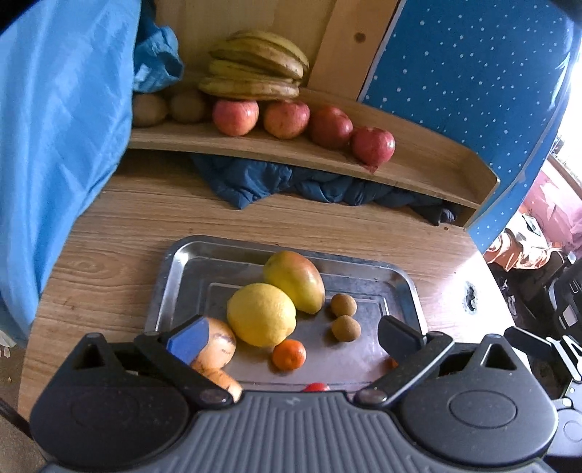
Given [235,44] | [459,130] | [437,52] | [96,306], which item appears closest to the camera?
[96,306]

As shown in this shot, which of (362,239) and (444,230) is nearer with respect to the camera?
(362,239)

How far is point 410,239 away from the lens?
16.50 inches

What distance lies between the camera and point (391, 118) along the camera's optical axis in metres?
0.417

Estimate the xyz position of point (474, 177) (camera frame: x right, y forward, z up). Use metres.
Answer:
(0.386, 0.465, 0.159)

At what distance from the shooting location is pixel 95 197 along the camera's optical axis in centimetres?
29.4

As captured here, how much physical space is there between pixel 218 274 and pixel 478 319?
0.389 metres

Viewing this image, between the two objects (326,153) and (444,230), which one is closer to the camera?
(326,153)

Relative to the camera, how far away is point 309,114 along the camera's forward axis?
1.161ft

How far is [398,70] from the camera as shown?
0.351 metres

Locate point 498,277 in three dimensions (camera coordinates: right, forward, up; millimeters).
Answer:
(1420, 1468, -180)

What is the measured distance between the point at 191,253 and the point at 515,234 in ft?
5.563

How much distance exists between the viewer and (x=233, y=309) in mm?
227

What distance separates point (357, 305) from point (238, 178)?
225mm

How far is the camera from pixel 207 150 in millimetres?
327

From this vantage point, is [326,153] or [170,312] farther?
[326,153]

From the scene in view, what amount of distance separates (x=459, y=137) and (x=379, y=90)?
0.223 metres

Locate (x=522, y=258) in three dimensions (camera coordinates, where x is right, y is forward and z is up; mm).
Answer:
(1476, 1276, -44)

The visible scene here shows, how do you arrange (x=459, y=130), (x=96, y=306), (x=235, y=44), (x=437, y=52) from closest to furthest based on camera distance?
(x=96, y=306), (x=235, y=44), (x=437, y=52), (x=459, y=130)

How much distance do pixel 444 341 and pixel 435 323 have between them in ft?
0.943

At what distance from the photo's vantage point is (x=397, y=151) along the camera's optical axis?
462mm

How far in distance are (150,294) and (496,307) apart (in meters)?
0.526

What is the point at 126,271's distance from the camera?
252 millimetres
